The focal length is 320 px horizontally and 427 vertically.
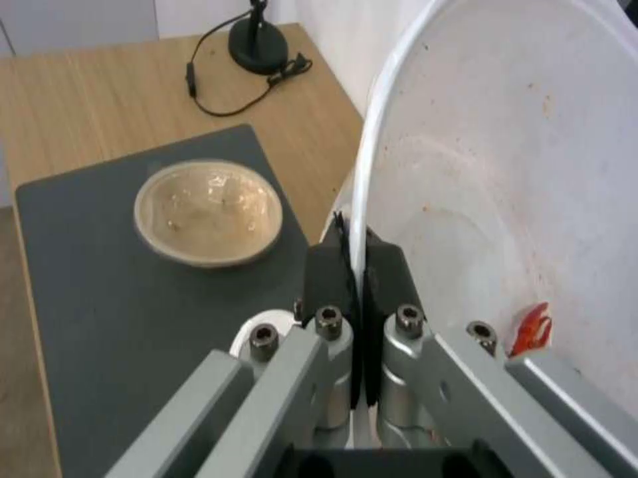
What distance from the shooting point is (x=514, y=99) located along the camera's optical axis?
0.196 metres

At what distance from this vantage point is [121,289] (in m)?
0.482

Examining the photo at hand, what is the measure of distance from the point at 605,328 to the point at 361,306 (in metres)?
0.193

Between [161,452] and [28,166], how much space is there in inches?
26.49

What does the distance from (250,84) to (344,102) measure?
0.762 ft

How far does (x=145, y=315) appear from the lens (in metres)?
0.474

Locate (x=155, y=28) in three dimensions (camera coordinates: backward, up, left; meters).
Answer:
(-1.120, 0.552, 0.573)

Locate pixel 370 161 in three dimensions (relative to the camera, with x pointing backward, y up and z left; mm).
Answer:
(-117, 21, -19)

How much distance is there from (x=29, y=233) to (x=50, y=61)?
0.320m

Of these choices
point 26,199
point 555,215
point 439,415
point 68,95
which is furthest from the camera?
point 68,95

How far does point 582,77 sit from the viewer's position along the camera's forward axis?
0.182 m

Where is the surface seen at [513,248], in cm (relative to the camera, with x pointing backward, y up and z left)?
(-22.0, -0.5, -13.4)

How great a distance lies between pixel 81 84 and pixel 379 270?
2.490 ft

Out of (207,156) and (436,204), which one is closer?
(436,204)

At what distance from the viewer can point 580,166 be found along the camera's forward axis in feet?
0.657

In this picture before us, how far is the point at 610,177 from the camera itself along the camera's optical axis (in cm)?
19.3

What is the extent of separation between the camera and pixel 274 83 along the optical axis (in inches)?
30.24

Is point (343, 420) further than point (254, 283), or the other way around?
point (254, 283)

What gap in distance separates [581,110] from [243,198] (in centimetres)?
46.1

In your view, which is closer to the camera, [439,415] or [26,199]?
[439,415]

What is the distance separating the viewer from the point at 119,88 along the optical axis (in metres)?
0.653

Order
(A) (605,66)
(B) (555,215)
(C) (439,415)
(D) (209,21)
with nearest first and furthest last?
(C) (439,415), (A) (605,66), (B) (555,215), (D) (209,21)

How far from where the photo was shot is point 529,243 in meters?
0.220
